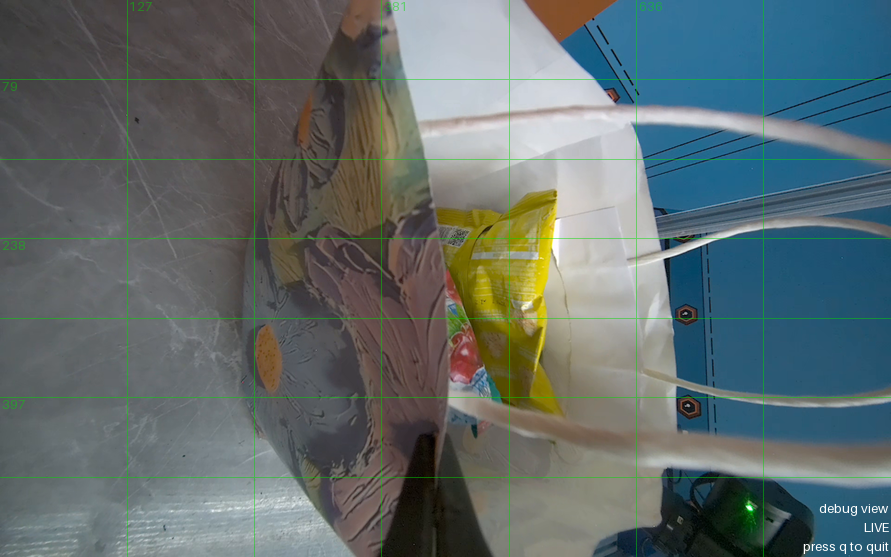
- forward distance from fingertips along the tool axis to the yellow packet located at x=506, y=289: 11.8 cm
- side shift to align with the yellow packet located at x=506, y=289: 4.6 cm to the right
